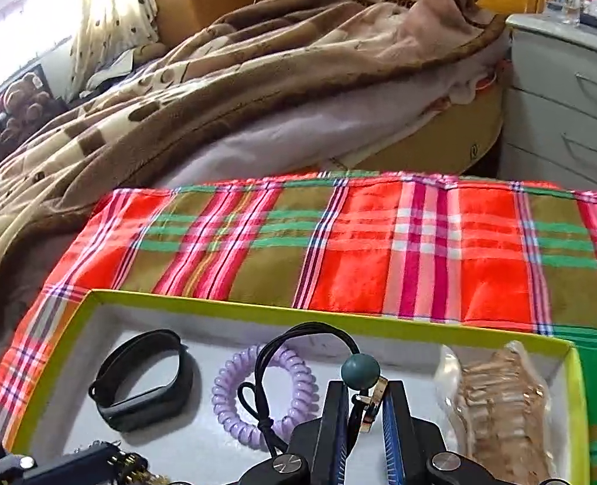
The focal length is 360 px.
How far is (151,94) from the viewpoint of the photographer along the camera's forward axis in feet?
2.760

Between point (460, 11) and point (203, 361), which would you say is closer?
point (203, 361)

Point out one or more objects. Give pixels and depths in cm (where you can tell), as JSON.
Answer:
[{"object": "purple coil tie", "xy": [224, 396]}, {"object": "teal bead", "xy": [360, 371], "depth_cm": 11.0}]

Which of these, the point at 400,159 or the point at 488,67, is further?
the point at 488,67

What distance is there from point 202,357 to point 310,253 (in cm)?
8.9

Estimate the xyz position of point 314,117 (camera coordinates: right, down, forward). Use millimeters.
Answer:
(18, -176, 486)

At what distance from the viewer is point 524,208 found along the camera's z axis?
213 millimetres

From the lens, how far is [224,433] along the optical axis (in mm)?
153

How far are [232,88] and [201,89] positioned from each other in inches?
1.85

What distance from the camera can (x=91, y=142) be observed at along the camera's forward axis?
698 millimetres

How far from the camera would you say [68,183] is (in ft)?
1.673

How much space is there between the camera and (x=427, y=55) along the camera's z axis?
0.535 meters

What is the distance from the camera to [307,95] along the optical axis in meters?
0.481

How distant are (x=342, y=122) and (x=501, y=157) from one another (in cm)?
46.6

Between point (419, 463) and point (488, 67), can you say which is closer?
point (419, 463)

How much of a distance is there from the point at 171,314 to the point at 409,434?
0.501 feet

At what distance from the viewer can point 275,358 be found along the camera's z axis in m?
0.171

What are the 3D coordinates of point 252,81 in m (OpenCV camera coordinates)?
(-0.077, -0.244, 0.506)
